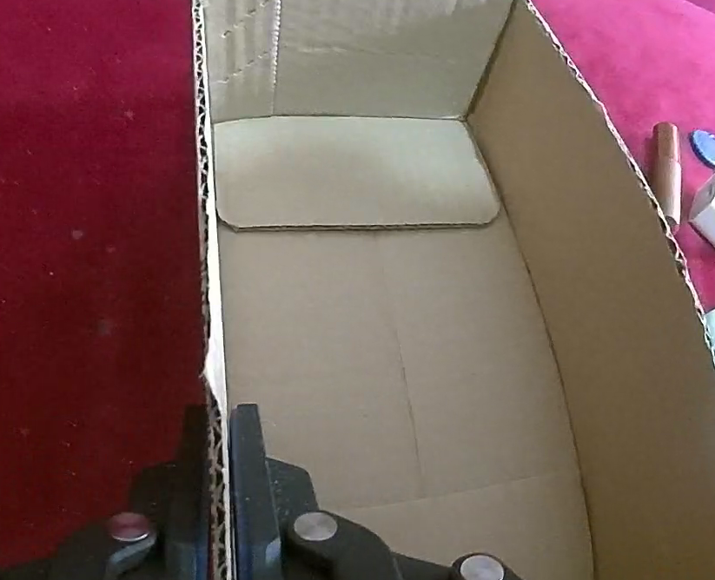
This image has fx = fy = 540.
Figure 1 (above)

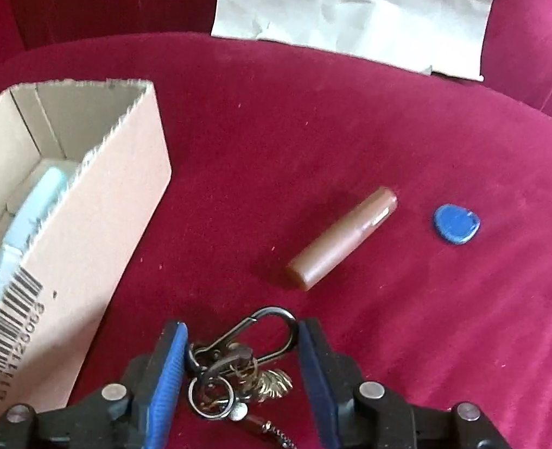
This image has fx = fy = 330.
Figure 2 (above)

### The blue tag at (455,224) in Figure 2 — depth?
around 0.182 metres

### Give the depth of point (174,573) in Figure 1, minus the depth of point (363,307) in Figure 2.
-0.091 metres

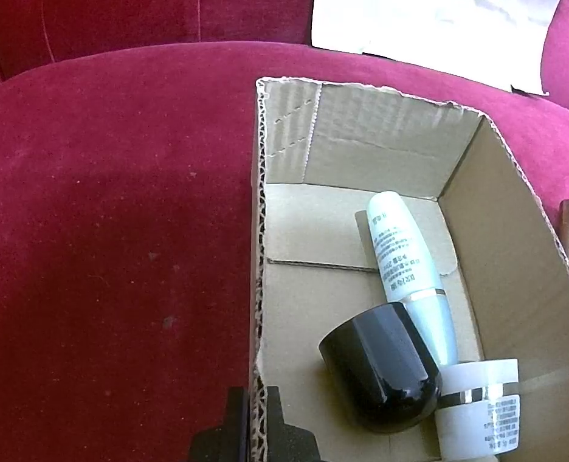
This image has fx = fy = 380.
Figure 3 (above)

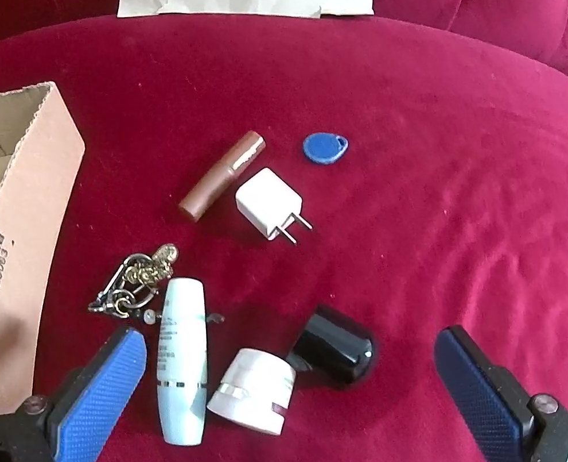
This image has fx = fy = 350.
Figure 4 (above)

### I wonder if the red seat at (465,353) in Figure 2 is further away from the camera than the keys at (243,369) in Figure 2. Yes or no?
yes

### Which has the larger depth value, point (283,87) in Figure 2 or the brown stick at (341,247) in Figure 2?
point (283,87) in Figure 2

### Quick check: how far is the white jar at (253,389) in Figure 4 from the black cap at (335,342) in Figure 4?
around 0.045 metres

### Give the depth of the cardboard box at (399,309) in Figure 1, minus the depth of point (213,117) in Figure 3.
-0.091 metres

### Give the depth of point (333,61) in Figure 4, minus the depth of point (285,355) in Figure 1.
0.147 metres

